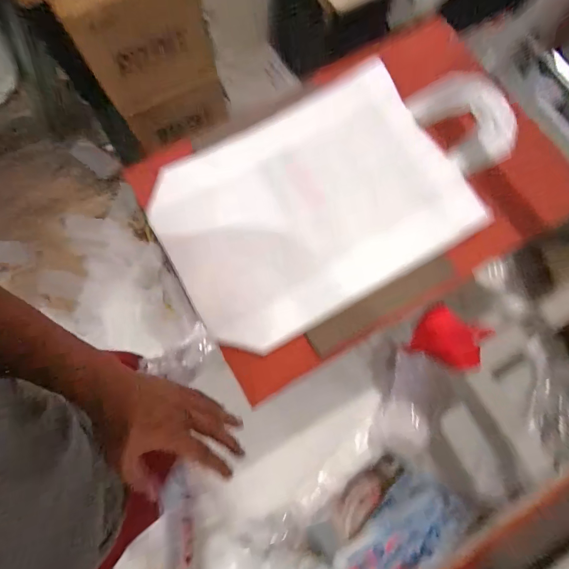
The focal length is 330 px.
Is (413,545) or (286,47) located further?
(286,47)

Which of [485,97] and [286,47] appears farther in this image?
[286,47]

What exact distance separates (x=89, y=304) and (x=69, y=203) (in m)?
0.468

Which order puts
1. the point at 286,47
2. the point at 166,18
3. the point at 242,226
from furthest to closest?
the point at 286,47 > the point at 166,18 > the point at 242,226

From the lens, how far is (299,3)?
1.294m

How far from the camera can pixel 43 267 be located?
1.444 metres

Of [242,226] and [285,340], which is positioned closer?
[285,340]

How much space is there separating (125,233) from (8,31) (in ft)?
2.534

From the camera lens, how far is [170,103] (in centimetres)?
119.3

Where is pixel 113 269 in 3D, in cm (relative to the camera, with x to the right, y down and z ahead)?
(-75.2, -6.5, 146.5)

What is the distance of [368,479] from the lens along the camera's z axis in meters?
0.799

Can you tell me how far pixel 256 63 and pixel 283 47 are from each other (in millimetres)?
154

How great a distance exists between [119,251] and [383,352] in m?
1.207

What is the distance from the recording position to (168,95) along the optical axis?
1.158 m

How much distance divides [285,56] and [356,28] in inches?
15.46

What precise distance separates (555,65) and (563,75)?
1.08 inches

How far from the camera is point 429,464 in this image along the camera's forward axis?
759 millimetres

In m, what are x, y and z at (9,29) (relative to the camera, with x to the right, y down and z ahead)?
(-0.953, -0.885, 1.153)

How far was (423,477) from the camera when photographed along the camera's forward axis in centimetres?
74.9

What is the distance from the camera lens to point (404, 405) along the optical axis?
697 mm

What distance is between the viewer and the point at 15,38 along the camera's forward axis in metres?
1.191

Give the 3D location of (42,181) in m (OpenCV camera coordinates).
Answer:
(-1.108, -0.473, 1.521)

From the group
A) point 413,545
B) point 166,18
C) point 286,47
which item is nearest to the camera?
point 413,545
